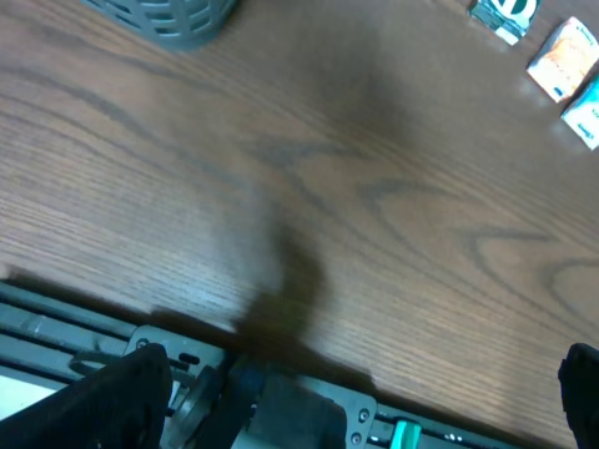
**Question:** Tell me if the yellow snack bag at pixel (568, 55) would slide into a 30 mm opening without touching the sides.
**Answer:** no

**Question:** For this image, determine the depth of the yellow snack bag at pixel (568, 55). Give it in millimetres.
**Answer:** 424 mm

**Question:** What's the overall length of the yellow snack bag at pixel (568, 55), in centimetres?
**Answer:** 7.5 cm

